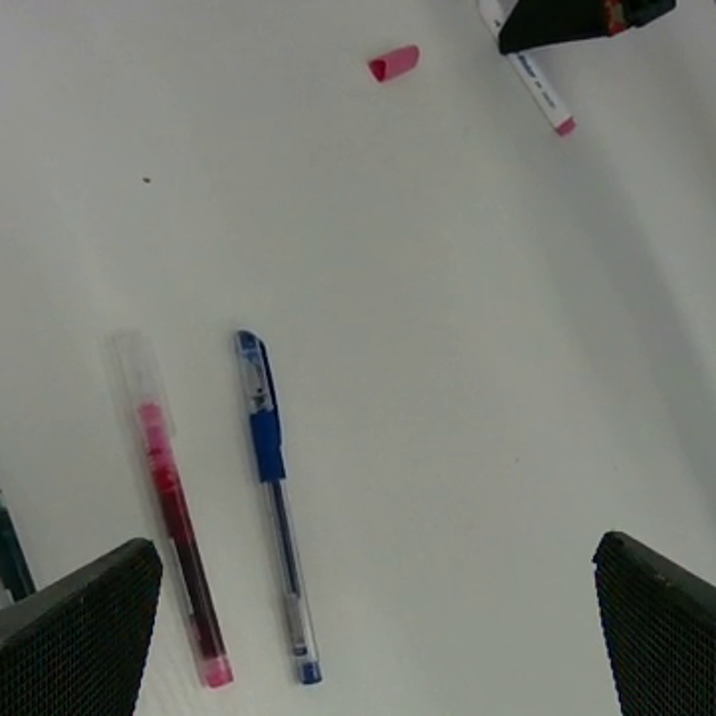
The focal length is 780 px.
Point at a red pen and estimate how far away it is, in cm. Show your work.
Position in the image: (137, 367)
Edges: (127, 332), (224, 686)
Size in pixels = √((224 - 127)² + (686 - 332)²) = 367 px
Real size ≈ 14.4 cm
Distance from the camera = focal length · real size / size in pixels = 780 · 14.4 / 367 = 30.6 cm
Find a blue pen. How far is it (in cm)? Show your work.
Position in the image: (256, 371)
Edges: (250, 334), (306, 682)
Size in pixels = √((306 - 250)² + (682 - 334)²) = 352 px
Real size ≈ 14.8 cm
Distance from the camera = focal length · real size / size in pixels = 780 · 14.8 / 352 = 32.8 cm
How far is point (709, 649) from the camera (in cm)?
9.8
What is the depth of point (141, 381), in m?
0.310
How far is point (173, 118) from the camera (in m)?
0.346
